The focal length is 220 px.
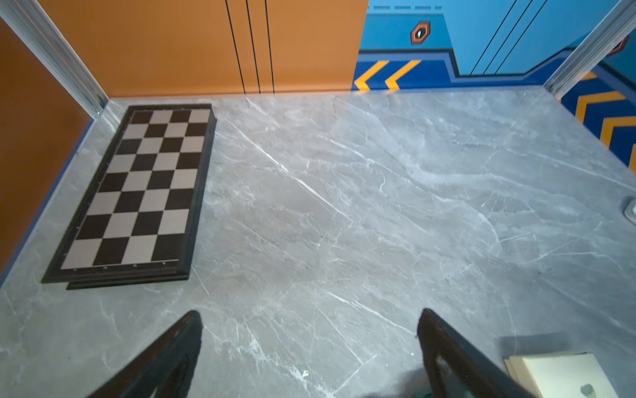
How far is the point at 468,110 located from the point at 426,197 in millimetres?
298

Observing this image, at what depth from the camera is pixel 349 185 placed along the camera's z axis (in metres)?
0.410

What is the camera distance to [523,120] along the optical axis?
0.533 metres

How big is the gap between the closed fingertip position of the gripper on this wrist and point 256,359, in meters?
0.233

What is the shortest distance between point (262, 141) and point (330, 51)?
256 millimetres

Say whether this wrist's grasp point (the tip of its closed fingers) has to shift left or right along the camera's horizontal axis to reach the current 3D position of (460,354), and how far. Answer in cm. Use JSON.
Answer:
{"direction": "right", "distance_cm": 4.8}

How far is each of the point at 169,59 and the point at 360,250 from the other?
54.1 centimetres

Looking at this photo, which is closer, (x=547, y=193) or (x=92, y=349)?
(x=92, y=349)

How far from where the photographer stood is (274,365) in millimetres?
270

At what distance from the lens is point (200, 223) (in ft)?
1.173

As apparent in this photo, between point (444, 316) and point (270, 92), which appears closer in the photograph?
point (444, 316)

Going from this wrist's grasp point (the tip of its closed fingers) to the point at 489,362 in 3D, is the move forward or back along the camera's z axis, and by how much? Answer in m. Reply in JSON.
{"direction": "back", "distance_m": 0.028}

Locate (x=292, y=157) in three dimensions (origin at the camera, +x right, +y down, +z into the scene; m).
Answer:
(-0.037, -0.068, 0.438)

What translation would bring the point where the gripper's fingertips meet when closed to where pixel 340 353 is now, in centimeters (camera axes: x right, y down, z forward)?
(3.6, 13.5, 18.4)

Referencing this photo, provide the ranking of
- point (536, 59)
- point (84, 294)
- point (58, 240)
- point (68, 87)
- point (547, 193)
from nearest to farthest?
1. point (84, 294)
2. point (58, 240)
3. point (547, 193)
4. point (68, 87)
5. point (536, 59)

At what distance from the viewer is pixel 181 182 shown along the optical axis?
13.86 inches

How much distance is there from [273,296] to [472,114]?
583 millimetres

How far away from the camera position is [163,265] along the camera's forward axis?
0.286 meters

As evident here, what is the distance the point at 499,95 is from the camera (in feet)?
1.906

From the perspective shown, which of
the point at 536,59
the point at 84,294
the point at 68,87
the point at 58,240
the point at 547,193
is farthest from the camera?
the point at 536,59

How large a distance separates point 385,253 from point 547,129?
52.0cm

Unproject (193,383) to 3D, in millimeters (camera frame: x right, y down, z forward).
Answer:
(-135, 204, 257)

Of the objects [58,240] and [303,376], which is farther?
[58,240]

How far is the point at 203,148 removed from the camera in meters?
0.395

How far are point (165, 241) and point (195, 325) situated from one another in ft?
0.860

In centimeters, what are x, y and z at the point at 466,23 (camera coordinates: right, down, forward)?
(35.0, -36.2, 50.1)

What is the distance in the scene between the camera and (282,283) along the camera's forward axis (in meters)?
0.319
